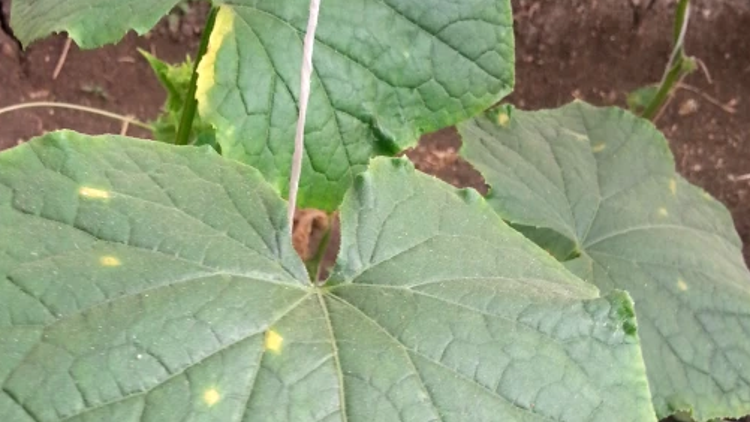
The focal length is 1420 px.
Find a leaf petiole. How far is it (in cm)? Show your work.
Pixel: (193, 83)
Edges: (180, 144), (213, 6)
Size in the image = sqrt((213 - 180)^2 + (144 - 6)^2) = 142 px
Actual size: about 4.6 cm
Distance = focal length * actual size / size in the image = 1420 * 4.6 / 142 = 46.0 cm
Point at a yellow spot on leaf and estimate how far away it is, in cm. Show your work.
Pixel: (211, 56)
Edges: (198, 111), (228, 6)
Size in the image = sqrt((228 - 198)^2 + (111 - 6)^2) = 109 px
Actual size: about 3.3 cm
Distance = focal length * actual size / size in the image = 1420 * 3.3 / 109 = 43.0 cm
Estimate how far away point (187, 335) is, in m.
0.346
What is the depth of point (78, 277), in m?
0.348
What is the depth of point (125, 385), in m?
0.335
